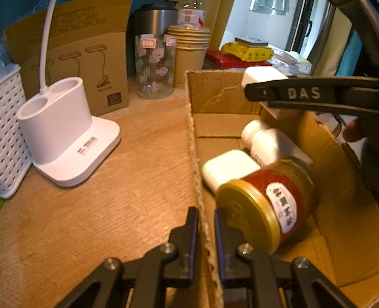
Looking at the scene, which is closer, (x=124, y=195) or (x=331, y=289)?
(x=331, y=289)

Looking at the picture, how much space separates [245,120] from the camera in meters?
0.24

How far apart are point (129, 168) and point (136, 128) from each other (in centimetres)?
6.9

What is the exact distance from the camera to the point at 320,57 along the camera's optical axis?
81.6 cm

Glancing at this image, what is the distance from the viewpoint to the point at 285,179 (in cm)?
10.1

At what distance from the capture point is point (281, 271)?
60mm

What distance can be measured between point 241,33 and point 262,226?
8.909 feet

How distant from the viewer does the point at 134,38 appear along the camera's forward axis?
0.29m

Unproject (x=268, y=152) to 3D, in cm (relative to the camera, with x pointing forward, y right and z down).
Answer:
(15.3, 7.0, -0.2)

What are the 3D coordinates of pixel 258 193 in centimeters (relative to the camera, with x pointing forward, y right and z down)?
(9.3, 3.8, 2.1)

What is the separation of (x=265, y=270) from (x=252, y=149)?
0.12m

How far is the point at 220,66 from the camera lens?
0.38 meters

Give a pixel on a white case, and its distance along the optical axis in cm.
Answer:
[229,167], 15.2 cm

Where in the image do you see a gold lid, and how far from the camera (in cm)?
(267, 205), 8.8 cm

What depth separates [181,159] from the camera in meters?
0.19

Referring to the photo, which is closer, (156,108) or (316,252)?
(316,252)

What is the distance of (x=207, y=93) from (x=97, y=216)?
19.5 centimetres

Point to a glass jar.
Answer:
[154,65]

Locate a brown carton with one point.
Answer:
(86, 62)

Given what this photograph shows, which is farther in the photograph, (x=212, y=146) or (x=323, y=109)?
(x=212, y=146)

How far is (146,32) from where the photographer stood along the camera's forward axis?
277 millimetres

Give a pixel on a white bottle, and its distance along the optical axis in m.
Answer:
(267, 145), 0.155 m
